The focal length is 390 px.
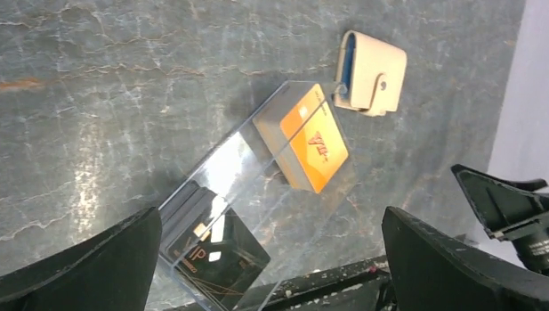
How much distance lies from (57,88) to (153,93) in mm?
61

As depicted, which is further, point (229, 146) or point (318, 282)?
point (318, 282)

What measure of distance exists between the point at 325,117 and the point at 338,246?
19.2cm

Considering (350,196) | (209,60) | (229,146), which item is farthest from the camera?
(350,196)

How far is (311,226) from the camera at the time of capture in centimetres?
42.0

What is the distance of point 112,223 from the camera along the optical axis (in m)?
0.268

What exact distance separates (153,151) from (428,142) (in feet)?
1.427

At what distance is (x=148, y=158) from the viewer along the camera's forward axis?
0.277 metres

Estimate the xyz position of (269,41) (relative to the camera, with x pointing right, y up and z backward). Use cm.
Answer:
(-0.5, 9.7, -33.2)

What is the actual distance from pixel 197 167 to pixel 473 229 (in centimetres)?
70.3

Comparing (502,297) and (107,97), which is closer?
(502,297)

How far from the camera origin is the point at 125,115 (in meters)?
0.260

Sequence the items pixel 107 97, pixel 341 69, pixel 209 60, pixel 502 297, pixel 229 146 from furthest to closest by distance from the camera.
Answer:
1. pixel 341 69
2. pixel 229 146
3. pixel 209 60
4. pixel 107 97
5. pixel 502 297

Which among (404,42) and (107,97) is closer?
(107,97)

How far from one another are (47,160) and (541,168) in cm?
83.5

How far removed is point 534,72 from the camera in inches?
29.89

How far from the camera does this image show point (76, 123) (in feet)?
0.790

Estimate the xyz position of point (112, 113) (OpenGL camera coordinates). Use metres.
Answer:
(-0.107, 0.028, -0.254)

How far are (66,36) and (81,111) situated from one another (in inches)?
1.76

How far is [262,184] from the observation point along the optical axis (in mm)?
359

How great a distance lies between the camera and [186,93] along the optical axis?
288mm

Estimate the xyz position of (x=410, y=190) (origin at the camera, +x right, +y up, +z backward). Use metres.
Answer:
(0.200, -0.051, -0.564)

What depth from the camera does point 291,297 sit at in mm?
431
